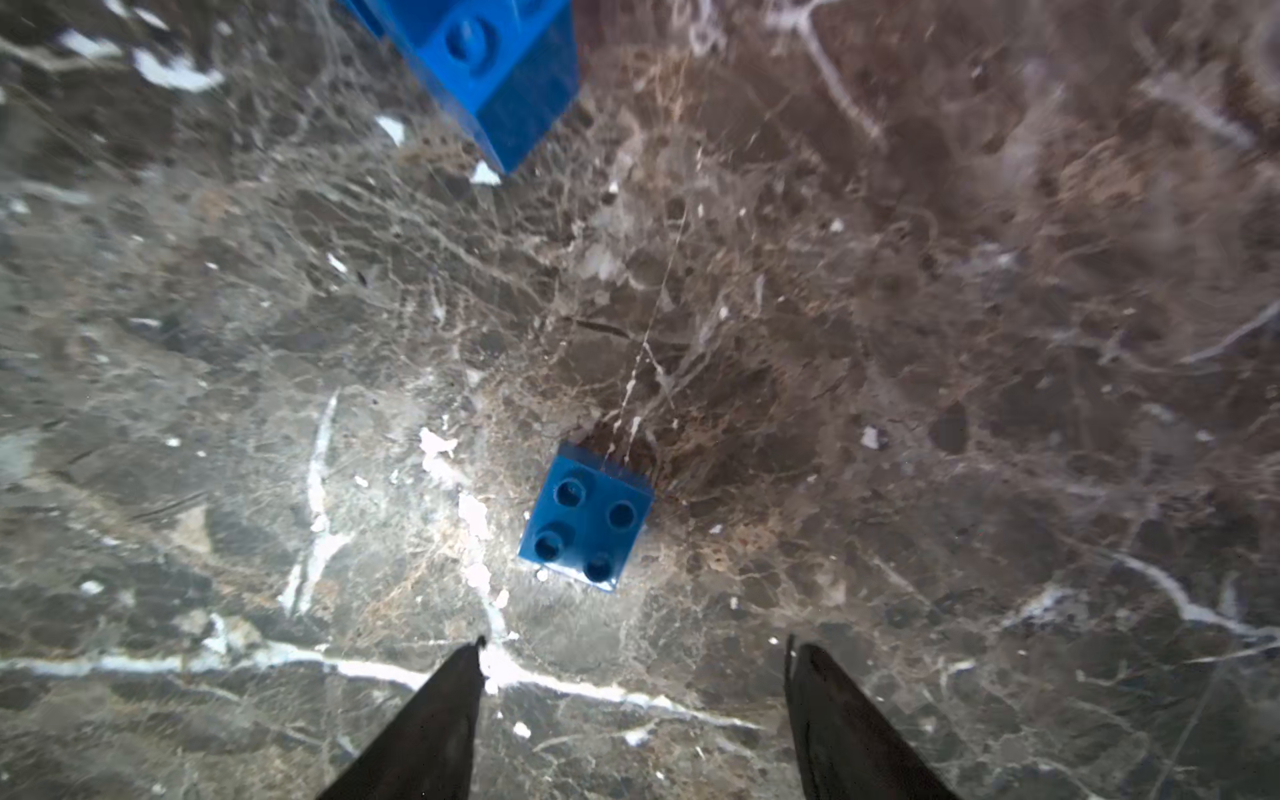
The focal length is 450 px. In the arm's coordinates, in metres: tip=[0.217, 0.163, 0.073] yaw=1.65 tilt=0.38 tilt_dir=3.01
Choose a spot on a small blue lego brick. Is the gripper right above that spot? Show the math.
Small blue lego brick: pixel (593, 504)
Spot straight below the gripper: (625, 576)
Gap right in the image: about -0.009 m
Gap up in the image: about 0.021 m
Image right, in the arm's axes = (cos(yaw), sin(yaw)) = (cos(1.65), sin(1.65)) = (-0.079, 0.997)
Image up, in the arm's axes = (-sin(yaw), cos(yaw)) = (-0.997, -0.079)
Move = gap right * image right + gap up * image up = -0.009 * (-0.079, 0.997) + 0.021 * (-0.997, -0.079) = (-0.020, -0.011) m
Target = tip + move = (0.217, 0.163) + (-0.020, -0.011) = (0.197, 0.152) m
Length of the move = sqrt((-0.020)^2 + (-0.011)^2) = 0.023 m
Lined up (within 0.02 m)? 0.023 >= 0.02, so no
